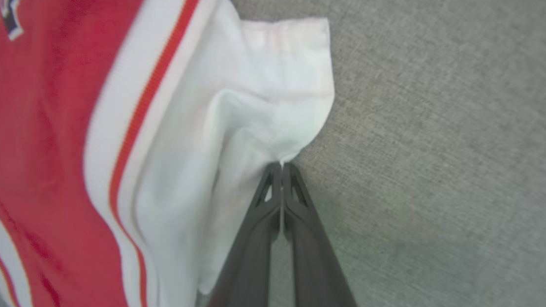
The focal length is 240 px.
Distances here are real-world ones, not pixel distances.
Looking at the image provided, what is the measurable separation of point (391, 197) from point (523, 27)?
0.08m

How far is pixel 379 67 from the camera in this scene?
8.8cm

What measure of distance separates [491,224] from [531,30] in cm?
7.7

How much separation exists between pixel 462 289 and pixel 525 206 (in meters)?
0.04

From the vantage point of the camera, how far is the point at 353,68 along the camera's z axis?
0.288ft

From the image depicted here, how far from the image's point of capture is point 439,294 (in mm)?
105

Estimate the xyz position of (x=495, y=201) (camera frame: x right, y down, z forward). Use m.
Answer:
(0.091, 0.020, 0.096)

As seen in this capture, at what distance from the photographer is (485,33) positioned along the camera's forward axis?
0.279ft

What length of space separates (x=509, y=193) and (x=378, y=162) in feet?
0.19

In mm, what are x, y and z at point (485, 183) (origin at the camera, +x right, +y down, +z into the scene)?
(86, 12, 95)

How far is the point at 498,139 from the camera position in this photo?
9.2cm

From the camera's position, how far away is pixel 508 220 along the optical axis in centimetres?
9.8

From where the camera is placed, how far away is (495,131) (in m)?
0.09

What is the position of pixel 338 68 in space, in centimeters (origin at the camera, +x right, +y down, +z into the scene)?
(2.4, -3.2, 8.8)

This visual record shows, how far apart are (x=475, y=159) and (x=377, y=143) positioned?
0.04m

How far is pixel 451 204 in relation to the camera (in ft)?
0.32

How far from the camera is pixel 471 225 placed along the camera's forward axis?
0.10 metres

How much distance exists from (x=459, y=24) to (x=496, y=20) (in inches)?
0.57
